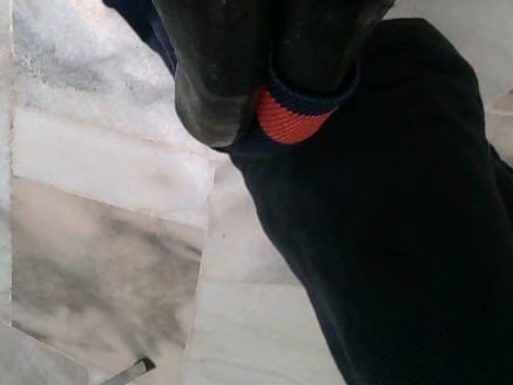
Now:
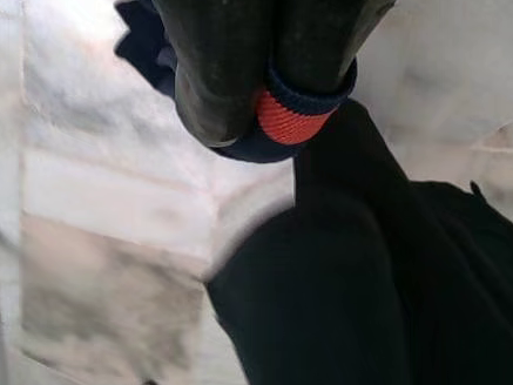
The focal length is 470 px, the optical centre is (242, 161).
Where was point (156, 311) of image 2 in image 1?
[150, 283]
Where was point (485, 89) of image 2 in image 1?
[494, 48]
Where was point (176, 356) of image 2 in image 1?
[172, 331]
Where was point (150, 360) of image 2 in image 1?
[145, 336]
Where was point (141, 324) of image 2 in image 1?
[135, 297]
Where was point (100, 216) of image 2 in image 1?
[92, 180]
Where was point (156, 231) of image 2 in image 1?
[150, 197]
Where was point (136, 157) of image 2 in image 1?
[129, 118]
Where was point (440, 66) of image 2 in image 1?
[446, 22]
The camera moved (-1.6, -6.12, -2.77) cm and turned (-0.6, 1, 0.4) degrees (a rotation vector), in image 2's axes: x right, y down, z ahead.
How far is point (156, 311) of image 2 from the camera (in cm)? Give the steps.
Same point in image 1: (150, 283)
Lens distortion: small
Corrected for the turn = (150, 283) rotated by (0.6, -1, -0.4) degrees = (143, 279)
Shift in y = 279 - 311 = -32 px
Pixels from centre = 279 - 161 = 118 px
Depth = (focal length * move down - pixels from centre * move ahead) / shift = (470 * (-6.12) - 118 * (-2.77)) / (-32) = (-2876.4 - (-326.86)) / (-32) = -2549.54 / (-32) = 79.7 cm
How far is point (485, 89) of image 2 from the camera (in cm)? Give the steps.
Same point in image 1: (494, 48)
Lens distortion: small
Corrected for the turn = (494, 48) rotated by (0.6, -1, -0.4) degrees = (483, 42)
Shift in y = 42 - 89 = -47 px
Pixels from centre = 42 - 161 = -119 px
Depth = (focal length * move down - pixels from centre * move ahead) / shift = (470 * (-6.12) - (-119) * (-2.77)) / (-47) = (-2876.4 - 329.63) / (-47) = -3206.03 / (-47) = 68.2 cm
